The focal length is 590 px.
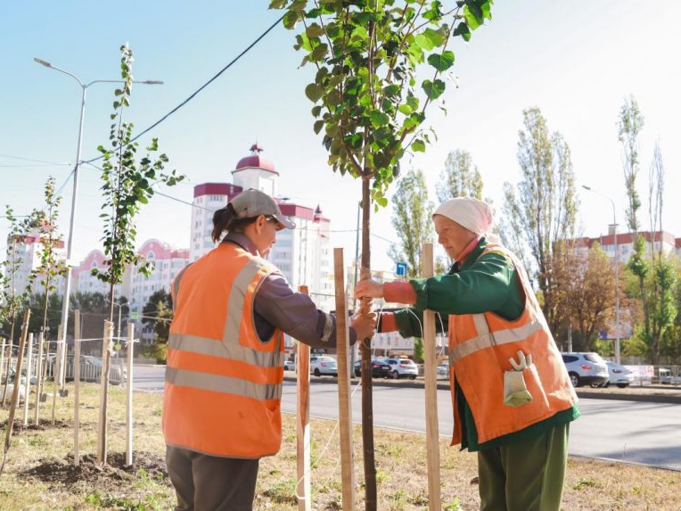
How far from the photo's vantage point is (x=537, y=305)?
2.91 metres

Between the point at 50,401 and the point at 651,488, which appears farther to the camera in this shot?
the point at 50,401

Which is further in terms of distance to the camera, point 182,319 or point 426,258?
point 426,258

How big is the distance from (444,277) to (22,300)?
15.1 metres

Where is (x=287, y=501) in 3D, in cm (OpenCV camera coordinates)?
(-47, 219, 529)

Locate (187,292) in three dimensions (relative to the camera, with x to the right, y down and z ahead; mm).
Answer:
(-678, 162, 2644)

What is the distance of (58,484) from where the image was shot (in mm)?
5809

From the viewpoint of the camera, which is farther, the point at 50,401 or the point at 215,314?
the point at 50,401

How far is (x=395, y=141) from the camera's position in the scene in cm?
350

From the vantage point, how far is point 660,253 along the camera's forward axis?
98.3 ft

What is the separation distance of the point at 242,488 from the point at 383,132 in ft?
6.44

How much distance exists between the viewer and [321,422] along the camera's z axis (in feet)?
40.1

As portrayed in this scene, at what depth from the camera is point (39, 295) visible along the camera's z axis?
251 feet

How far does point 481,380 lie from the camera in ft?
9.00

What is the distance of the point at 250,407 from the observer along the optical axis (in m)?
2.41

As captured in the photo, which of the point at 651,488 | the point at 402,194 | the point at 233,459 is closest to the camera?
the point at 233,459

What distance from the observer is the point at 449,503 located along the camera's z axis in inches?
207

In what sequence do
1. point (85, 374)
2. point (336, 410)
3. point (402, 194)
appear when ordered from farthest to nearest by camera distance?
point (402, 194)
point (85, 374)
point (336, 410)

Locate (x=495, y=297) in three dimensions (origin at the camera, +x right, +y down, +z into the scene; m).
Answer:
(0.67, 0.18, 2.56)

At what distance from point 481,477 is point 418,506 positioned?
2448 mm

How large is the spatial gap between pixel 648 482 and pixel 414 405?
10.1 metres

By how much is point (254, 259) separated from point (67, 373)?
2769cm

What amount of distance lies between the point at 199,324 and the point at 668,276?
30953 millimetres
